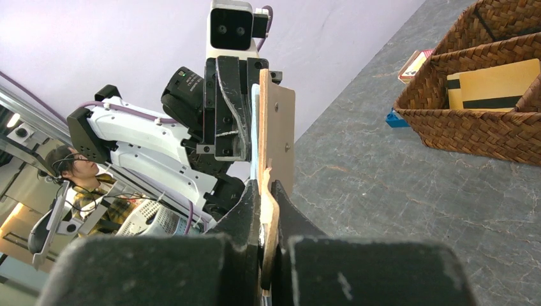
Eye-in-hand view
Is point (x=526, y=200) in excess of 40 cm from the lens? No.
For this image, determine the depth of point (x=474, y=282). 24.1 cm.
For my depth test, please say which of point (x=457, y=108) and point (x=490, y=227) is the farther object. Point (x=457, y=108).
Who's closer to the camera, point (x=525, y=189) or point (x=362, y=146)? Point (x=525, y=189).
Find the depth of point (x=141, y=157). 50.1 cm.
